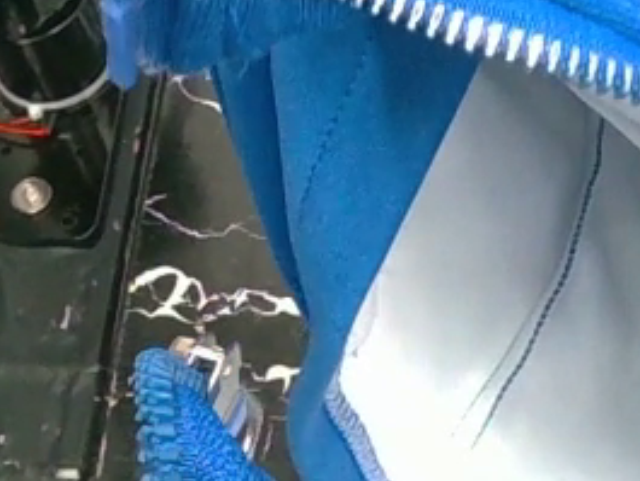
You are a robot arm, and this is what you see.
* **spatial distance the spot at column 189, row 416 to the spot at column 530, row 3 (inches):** 2.4
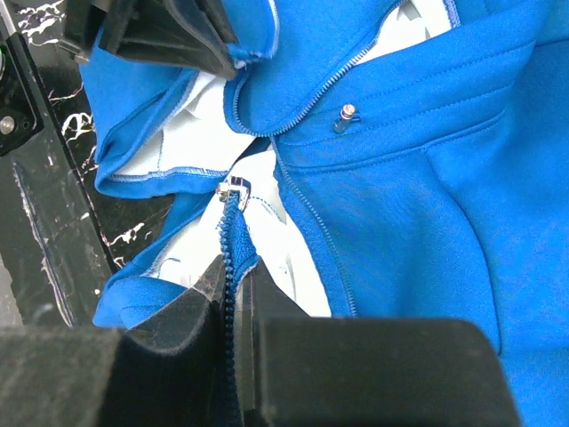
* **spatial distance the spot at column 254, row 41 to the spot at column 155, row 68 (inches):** 3.2
